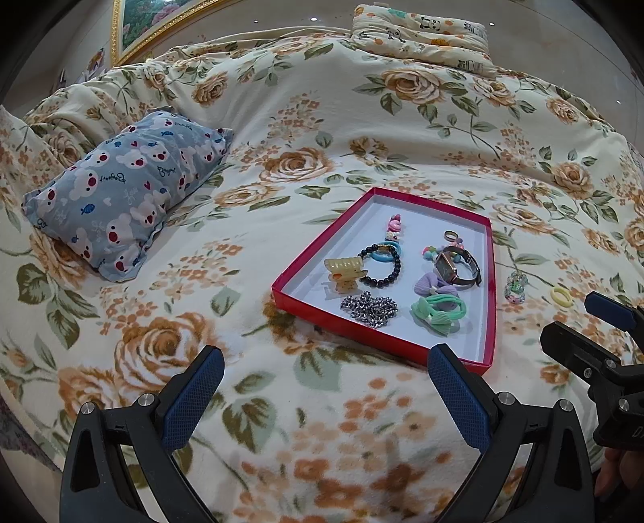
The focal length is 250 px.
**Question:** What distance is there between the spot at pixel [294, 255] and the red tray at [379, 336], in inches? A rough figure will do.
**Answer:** Looks like 7 inches.

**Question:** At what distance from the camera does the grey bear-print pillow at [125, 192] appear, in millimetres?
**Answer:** Somewhere near 347 millimetres.

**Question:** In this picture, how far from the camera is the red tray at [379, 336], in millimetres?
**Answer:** Approximately 195 millimetres.

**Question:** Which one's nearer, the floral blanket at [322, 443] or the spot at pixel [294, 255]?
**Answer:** The floral blanket at [322, 443], it seems.

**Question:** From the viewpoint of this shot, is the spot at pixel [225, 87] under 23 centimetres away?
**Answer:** Nope

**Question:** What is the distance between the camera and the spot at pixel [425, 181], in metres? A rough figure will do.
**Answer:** Roughly 0.50 metres.

